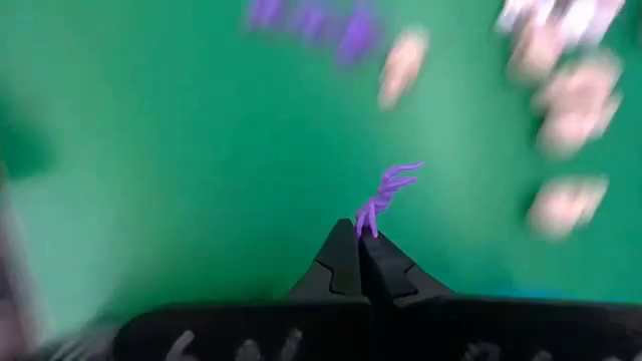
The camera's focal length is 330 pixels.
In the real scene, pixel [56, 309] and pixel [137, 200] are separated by 9 centimeters, point to point.
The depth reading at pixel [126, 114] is 20 centimeters.
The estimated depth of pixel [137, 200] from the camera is 20 centimeters.
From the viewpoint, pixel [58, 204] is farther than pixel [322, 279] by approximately 14 centimeters.
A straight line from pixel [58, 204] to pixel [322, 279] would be 22 centimeters long.
